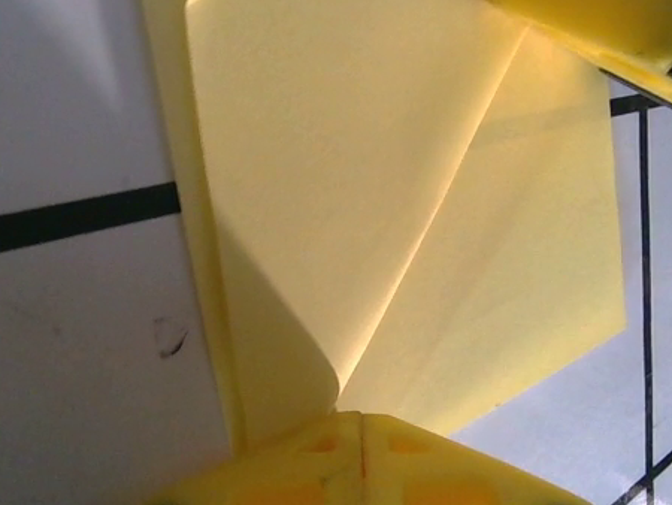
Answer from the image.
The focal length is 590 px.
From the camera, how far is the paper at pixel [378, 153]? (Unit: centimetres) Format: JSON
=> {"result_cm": 9.2}
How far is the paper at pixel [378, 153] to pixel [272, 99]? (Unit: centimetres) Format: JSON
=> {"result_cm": 2.0}
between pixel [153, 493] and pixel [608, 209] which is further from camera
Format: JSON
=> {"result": "pixel [608, 209]"}
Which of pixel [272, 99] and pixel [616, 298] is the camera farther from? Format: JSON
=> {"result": "pixel [616, 298]"}
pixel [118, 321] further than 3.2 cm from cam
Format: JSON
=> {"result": true}
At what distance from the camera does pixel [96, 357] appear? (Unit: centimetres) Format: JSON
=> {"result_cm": 7.1}
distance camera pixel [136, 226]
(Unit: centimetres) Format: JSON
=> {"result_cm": 7.2}
